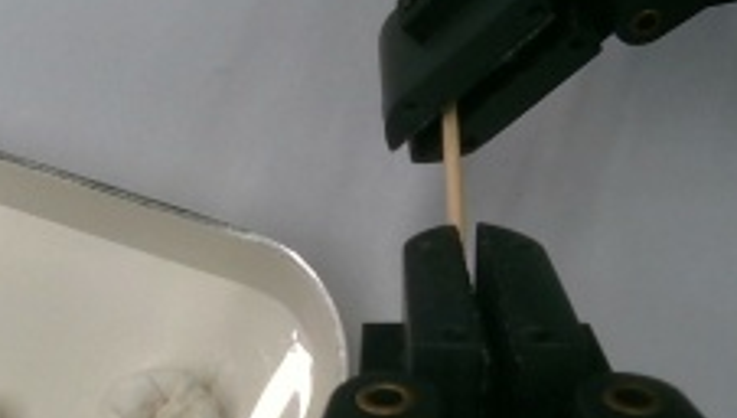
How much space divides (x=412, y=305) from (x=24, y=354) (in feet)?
0.387

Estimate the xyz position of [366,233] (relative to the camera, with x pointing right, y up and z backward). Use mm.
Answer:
(0, -6, -171)

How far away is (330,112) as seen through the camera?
18.4 centimetres

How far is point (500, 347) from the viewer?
0.261 feet

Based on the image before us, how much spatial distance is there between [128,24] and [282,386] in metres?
0.110

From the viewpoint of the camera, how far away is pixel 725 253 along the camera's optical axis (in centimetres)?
16.2

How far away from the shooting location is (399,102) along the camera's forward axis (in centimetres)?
13.0

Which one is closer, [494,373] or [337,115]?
[494,373]

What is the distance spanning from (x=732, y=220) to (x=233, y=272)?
11.8cm

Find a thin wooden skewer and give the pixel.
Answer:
(454, 187)

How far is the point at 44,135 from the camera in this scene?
188 mm

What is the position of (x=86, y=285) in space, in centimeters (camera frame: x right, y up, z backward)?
(-6.6, -1.8, -16.9)

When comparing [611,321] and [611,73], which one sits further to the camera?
[611,73]

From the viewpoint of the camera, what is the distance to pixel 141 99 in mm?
190

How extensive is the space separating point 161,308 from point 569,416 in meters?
0.118

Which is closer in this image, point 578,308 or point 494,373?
point 494,373

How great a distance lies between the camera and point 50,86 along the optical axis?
7.62 inches

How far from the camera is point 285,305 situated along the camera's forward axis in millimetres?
163
